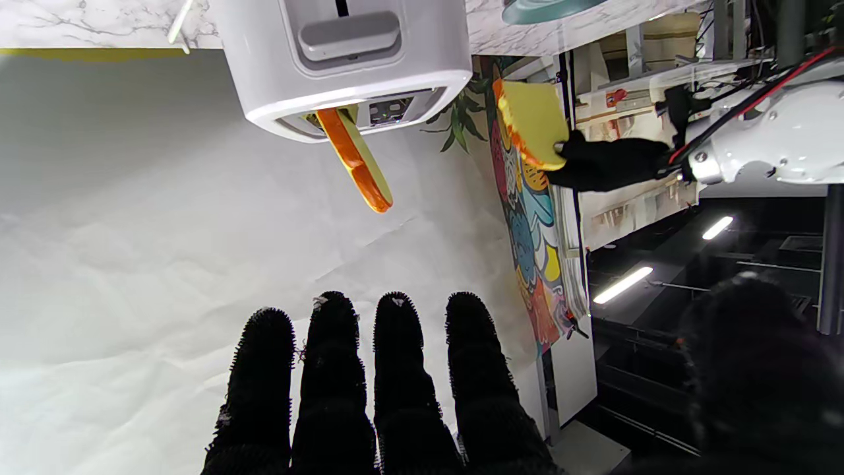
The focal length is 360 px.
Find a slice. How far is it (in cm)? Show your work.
Location: (529, 101)
Endpoints: (522, 82), (549, 170)
Size in pixels = sqrt((549 - 522)**2 + (170 - 82)**2) = 92 px
Real size ~ 12.1 cm
Depth = focal length * real size / size in pixels = 360 * 12.1 / 92 = 47.3 cm
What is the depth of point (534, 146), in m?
0.462
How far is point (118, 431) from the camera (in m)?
0.583
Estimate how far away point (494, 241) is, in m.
1.147
